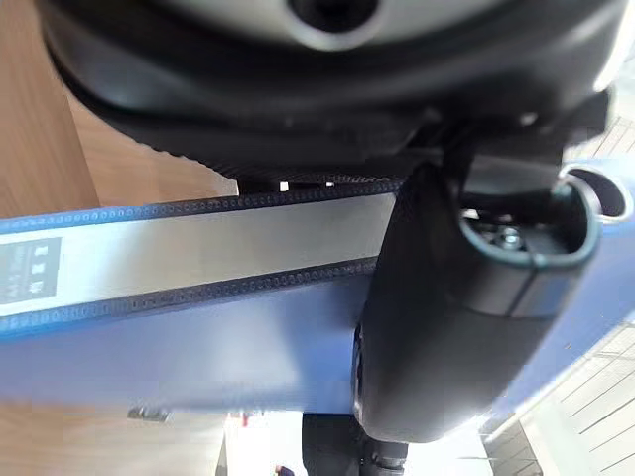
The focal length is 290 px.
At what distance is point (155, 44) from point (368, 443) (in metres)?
0.182

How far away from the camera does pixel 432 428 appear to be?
0.071 m

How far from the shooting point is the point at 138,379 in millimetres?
90

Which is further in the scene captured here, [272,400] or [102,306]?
[272,400]

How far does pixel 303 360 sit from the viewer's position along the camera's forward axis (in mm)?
107

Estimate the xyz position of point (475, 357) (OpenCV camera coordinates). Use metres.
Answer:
(0.026, 0.018, 0.052)

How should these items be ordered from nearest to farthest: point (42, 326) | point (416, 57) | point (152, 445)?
point (416, 57), point (42, 326), point (152, 445)

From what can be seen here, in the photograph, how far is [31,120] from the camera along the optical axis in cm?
46.2

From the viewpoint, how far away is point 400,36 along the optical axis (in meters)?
0.039

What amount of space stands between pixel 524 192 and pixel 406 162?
2.2 centimetres

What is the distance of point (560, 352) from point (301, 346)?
156 mm

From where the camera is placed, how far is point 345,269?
8.1 cm

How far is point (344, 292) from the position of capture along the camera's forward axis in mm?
84

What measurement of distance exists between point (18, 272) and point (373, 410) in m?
0.096

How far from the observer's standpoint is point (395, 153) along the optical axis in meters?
0.055

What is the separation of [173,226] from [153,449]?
50.2cm

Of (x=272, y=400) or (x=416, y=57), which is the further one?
(x=272, y=400)

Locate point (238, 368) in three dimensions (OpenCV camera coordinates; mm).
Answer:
(-31, 39, 100)

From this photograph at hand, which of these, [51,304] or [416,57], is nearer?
[416,57]

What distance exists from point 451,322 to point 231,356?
0.072 m

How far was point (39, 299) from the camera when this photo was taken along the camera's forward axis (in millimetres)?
69

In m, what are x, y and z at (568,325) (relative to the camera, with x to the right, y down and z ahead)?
(0.115, 0.035, 0.143)

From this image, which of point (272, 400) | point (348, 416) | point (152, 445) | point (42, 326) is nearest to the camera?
point (42, 326)
